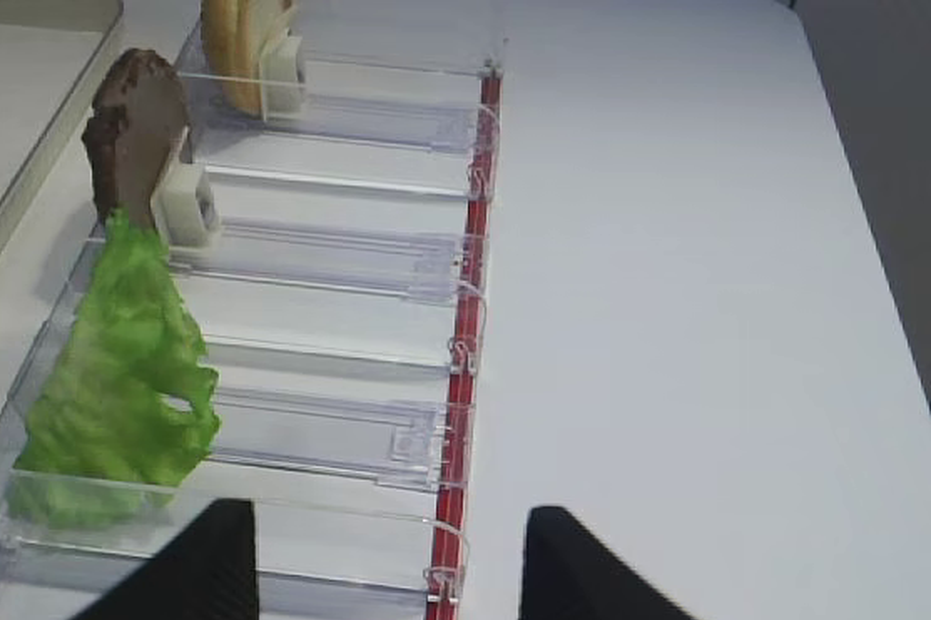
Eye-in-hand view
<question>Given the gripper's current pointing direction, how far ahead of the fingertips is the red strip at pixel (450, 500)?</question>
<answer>6.9 inches</answer>
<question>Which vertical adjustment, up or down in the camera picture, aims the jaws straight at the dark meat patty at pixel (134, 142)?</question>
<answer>up</answer>
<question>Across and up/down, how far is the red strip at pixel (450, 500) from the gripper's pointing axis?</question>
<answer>right by 0.8 inches, down by 3.8 inches</answer>
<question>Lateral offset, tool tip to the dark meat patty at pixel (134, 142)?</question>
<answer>left by 4.2 inches</answer>
